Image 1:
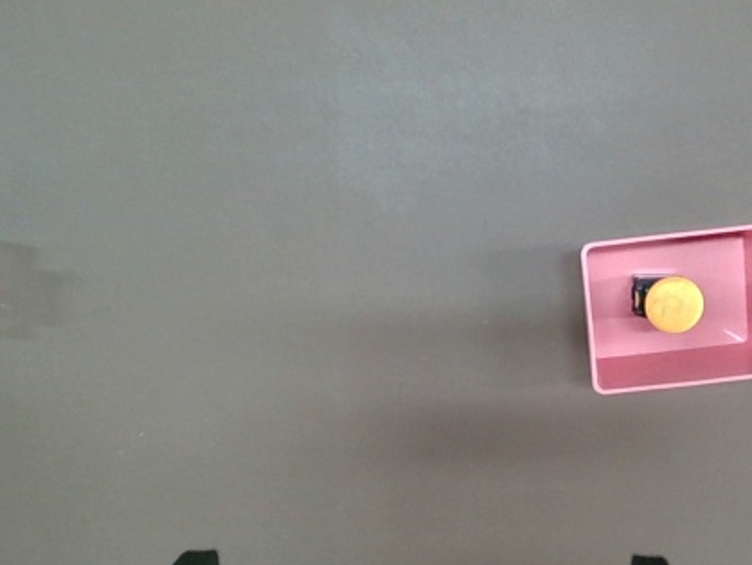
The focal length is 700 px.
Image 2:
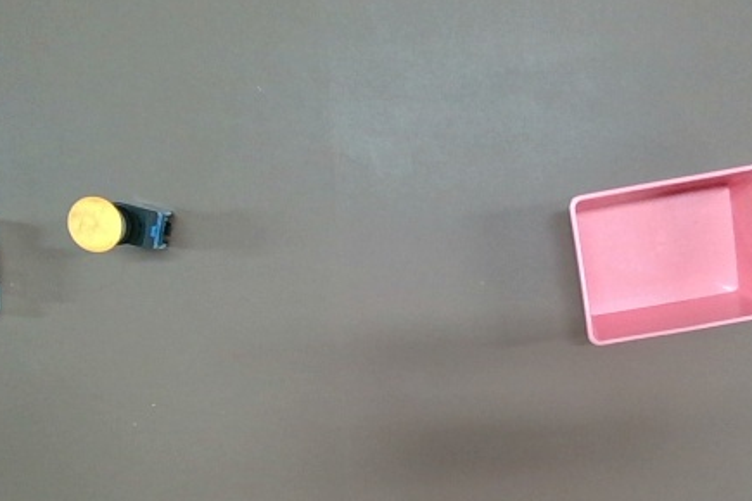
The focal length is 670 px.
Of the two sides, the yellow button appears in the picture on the left.
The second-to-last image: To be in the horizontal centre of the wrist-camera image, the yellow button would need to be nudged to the left.
